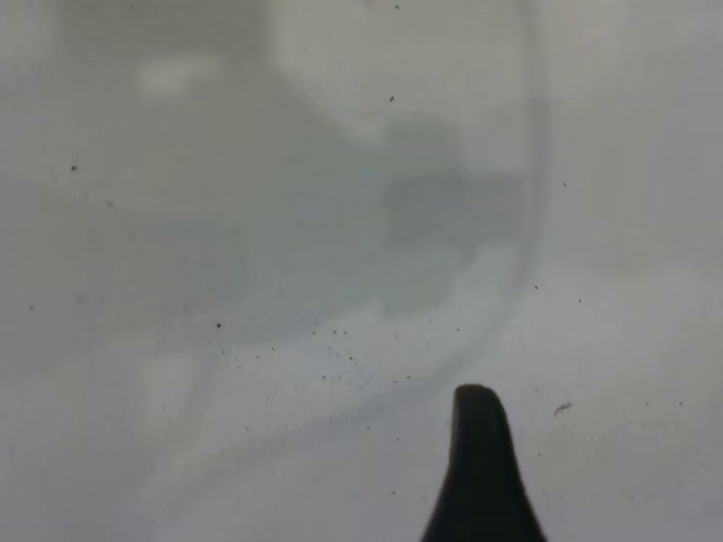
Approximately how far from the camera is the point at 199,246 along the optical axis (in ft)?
0.611

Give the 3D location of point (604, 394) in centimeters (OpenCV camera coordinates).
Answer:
(8.5, 4.2, 25.1)

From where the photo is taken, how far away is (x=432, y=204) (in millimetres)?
201

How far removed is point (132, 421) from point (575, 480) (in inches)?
6.42

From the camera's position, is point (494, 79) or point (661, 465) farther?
point (661, 465)

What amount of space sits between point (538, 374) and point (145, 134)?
148 millimetres

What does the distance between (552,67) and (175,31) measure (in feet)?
0.332

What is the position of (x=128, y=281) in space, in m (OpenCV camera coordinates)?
(-0.064, 0.001, 0.185)

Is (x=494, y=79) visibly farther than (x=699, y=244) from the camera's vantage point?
No

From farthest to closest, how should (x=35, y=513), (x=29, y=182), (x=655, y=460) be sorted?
(x=655, y=460)
(x=35, y=513)
(x=29, y=182)

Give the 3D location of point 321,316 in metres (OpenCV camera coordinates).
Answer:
(-0.014, 0.011, 0.205)

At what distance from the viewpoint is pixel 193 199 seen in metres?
0.181

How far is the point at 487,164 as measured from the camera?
0.201 metres

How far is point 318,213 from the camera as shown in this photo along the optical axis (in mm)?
192

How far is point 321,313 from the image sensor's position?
20.5 cm

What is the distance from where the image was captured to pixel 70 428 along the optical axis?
19.7 centimetres

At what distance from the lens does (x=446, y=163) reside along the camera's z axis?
19.7 cm

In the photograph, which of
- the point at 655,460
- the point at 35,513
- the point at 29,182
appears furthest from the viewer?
the point at 655,460

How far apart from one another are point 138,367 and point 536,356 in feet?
0.418

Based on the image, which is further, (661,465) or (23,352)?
(661,465)

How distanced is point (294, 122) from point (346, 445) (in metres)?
0.107

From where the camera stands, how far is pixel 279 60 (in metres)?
0.173

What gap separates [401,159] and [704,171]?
103mm
